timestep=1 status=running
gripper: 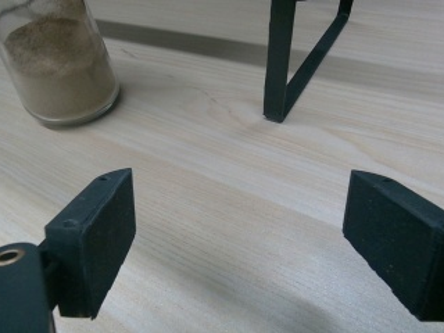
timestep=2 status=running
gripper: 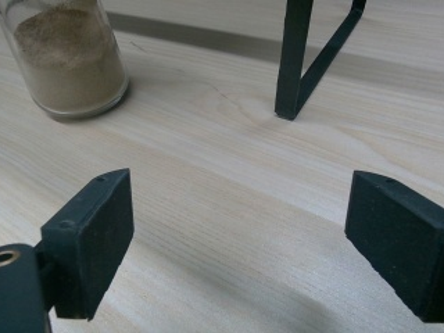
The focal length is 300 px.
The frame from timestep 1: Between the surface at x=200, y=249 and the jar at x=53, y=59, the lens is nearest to the surface at x=200, y=249.
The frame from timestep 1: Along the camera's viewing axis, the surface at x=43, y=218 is 77 mm out.
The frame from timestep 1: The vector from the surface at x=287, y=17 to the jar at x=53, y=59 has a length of 70 mm.
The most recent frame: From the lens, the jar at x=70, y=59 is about 92 mm away.
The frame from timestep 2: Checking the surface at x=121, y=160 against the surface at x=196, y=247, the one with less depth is the surface at x=196, y=247.
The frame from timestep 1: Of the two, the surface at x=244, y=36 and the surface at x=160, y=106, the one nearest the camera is the surface at x=160, y=106.
